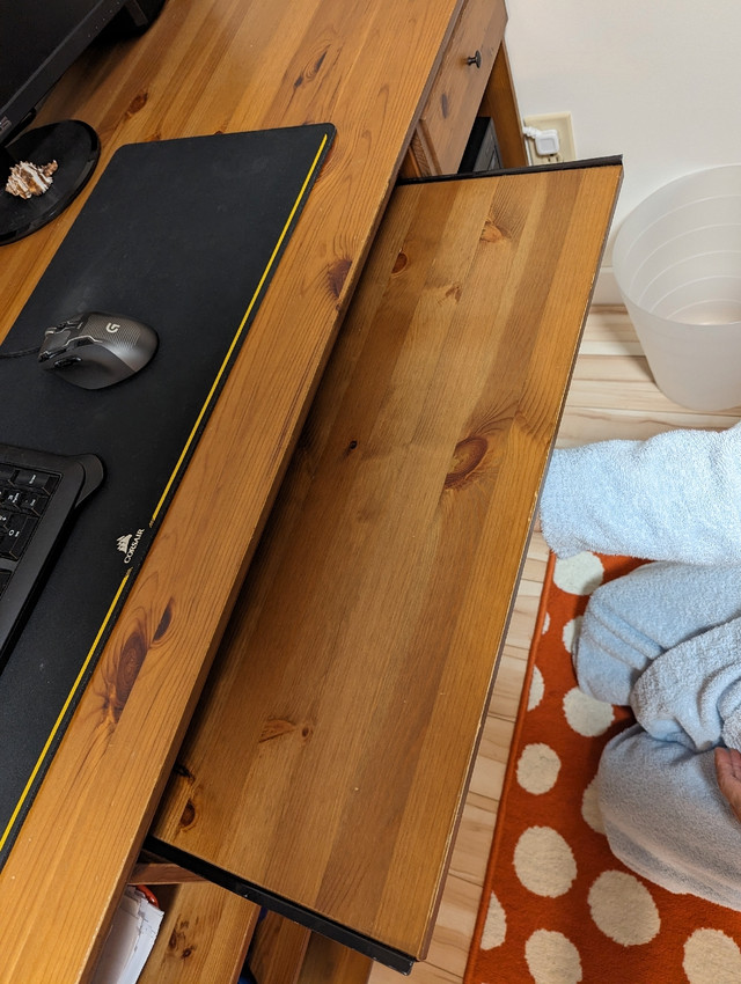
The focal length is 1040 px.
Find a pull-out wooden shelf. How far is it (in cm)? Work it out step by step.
Pixel: (391, 566)
Edges: (287, 913), (525, 173)
Size in pixels = √((525 − 287)² + (913 − 173)²) = 777 px
Physical size ≈ 76.3 cm
Distance from the camera = focal length × physical size / size in pixels = 1040 × 76.3 / 777 = 102.1 cm
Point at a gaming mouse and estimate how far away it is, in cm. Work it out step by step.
Pixel: (97, 349)
Edges: (38, 355), (158, 342)
Size in pixels = √((158 − 38)² + (355 − 342)²) = 121 px
Physical size ≈ 12.1 cm
Distance from the camera = focal length × physical size / size in pixels = 1040 × 12.1 / 121 = 104.0 cm
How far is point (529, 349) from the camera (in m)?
1.077
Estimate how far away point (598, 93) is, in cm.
156.8
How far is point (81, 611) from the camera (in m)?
0.971
